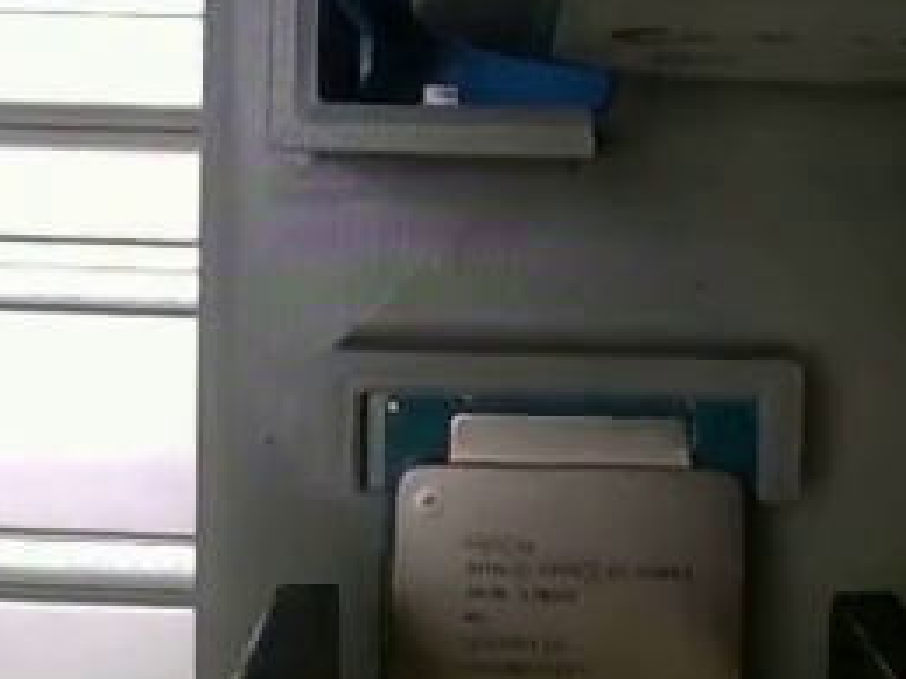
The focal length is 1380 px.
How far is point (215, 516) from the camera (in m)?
0.179
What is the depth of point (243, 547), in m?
0.178
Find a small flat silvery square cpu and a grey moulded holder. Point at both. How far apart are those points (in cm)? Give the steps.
Small flat silvery square cpu: pixel (568, 614), depth ≈ 16.4 cm
Grey moulded holder: pixel (771, 428), depth ≈ 16.6 cm
Gap across the image ≈ 3.3 cm
Depth gap = 16.6 − 16.4 = 0.2 cm
Straight-line distance = √(gap across the image² + depth gap²) = √(3.3² + 0.2²) = 3.3 cm
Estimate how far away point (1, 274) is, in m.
0.185
